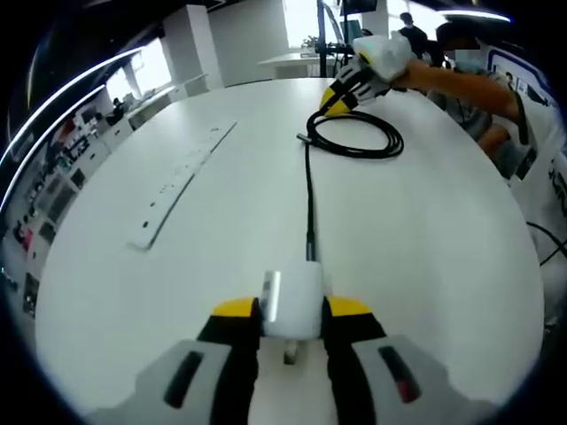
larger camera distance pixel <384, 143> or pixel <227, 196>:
pixel <384, 143>
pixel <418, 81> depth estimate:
19 centimetres
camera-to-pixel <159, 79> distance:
310 centimetres
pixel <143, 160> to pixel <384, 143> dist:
49 centimetres
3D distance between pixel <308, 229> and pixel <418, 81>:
30 centimetres
